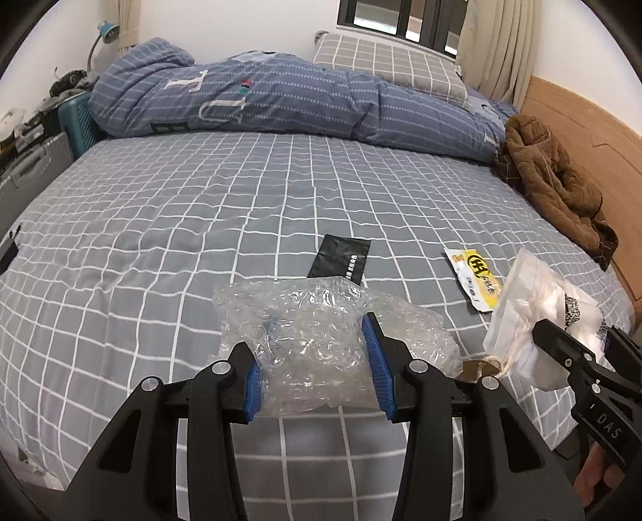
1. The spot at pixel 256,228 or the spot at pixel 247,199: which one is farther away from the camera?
spot at pixel 247,199
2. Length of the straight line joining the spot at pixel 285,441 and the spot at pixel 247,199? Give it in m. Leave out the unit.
0.343
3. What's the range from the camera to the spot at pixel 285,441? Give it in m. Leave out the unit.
0.150
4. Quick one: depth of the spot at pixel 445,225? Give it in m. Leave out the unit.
0.396
